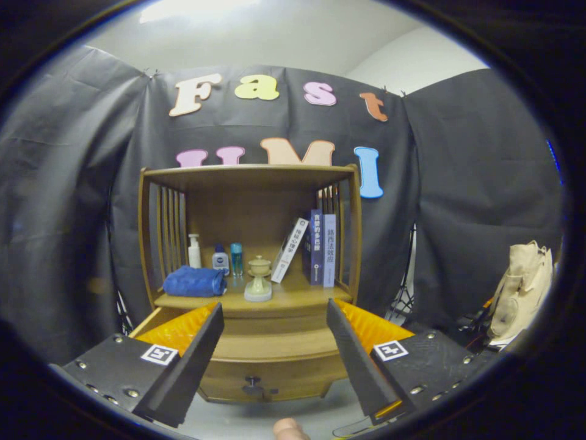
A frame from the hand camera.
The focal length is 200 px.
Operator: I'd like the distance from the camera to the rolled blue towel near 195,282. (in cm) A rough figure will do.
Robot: Approx. 47 centimeters
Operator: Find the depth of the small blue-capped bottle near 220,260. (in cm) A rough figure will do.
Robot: Approx. 69 centimeters
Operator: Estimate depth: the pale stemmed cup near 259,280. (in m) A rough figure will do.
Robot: Approx. 0.52 meters
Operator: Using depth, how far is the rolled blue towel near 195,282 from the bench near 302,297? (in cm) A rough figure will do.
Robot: Approx. 30 centimeters
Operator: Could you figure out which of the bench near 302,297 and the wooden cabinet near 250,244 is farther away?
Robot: The wooden cabinet
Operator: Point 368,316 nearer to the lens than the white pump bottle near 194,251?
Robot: Yep
